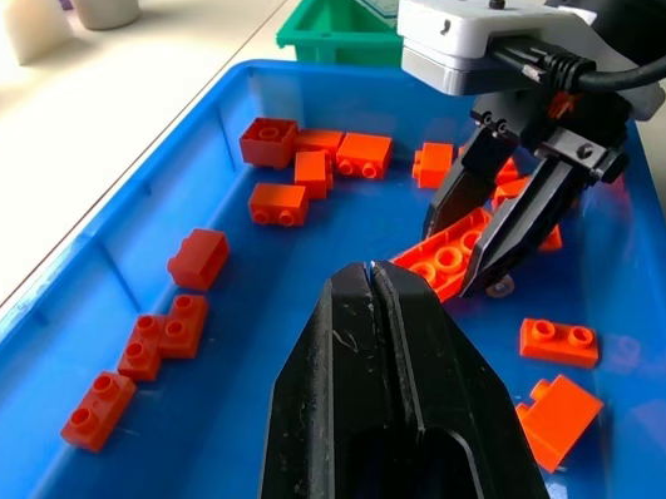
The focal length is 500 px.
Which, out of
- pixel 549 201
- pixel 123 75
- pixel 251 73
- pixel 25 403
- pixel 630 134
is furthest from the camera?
pixel 123 75

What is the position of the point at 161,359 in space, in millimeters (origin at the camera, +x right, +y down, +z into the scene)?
(-80, 51, 228)

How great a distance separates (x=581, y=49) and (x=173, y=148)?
0.19 metres

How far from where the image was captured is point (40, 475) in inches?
7.47

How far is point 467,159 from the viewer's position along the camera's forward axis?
0.24 metres

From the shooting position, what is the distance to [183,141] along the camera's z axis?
0.26 metres

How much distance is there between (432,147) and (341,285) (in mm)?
243

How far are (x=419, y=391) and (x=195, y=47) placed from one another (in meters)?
0.52

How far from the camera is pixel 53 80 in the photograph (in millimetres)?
458

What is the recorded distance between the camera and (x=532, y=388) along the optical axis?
20.5cm

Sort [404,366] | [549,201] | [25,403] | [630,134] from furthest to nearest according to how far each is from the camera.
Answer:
[630,134], [549,201], [25,403], [404,366]

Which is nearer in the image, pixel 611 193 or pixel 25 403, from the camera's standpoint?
pixel 25 403

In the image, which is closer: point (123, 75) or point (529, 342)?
point (529, 342)

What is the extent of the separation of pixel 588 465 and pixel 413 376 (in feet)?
0.51

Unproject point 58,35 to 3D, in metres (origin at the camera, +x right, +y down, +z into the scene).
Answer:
(-0.291, -0.227, 0.509)

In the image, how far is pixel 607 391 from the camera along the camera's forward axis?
192mm

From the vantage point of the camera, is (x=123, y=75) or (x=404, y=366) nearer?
(x=404, y=366)

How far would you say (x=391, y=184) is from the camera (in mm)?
307

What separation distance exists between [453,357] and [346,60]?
28.1 cm

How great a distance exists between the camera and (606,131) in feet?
0.65

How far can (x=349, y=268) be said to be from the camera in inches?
3.51

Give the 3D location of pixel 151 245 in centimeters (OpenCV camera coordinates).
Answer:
(-9.0, -0.2, 24.2)
